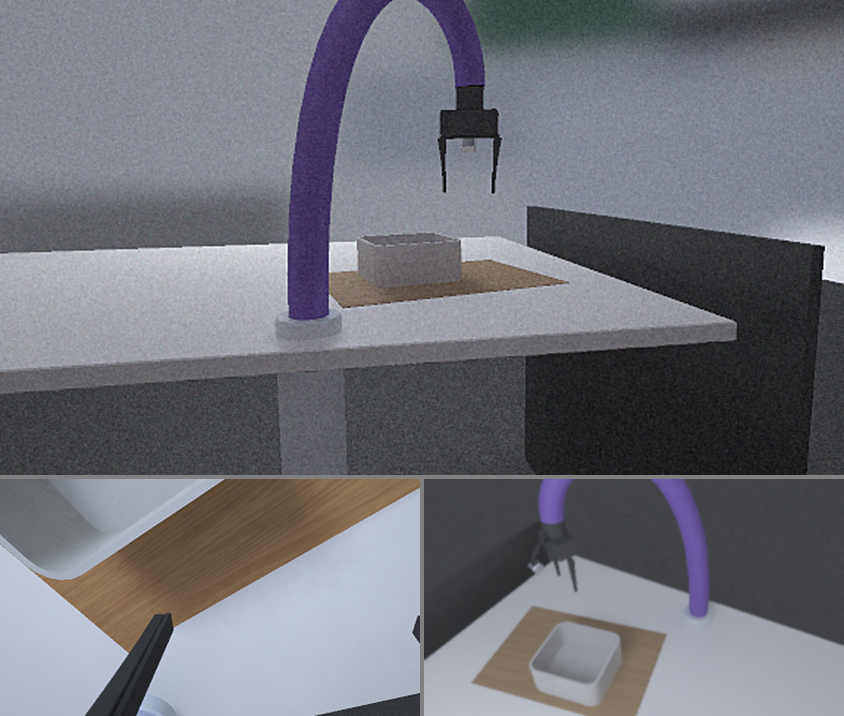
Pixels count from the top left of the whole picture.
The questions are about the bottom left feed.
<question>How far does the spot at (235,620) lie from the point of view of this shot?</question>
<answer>0.330 m.</answer>
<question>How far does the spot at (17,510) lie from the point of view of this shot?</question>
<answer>0.237 m.</answer>
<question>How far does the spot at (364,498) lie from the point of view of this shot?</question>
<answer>0.225 m.</answer>
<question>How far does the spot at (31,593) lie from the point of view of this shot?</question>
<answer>0.359 m.</answer>
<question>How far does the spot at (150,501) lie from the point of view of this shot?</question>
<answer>0.265 m.</answer>
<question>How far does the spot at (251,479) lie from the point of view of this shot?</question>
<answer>0.238 m.</answer>
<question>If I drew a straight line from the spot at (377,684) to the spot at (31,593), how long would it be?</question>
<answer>0.422 m.</answer>
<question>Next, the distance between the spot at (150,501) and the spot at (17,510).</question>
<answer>0.094 m.</answer>
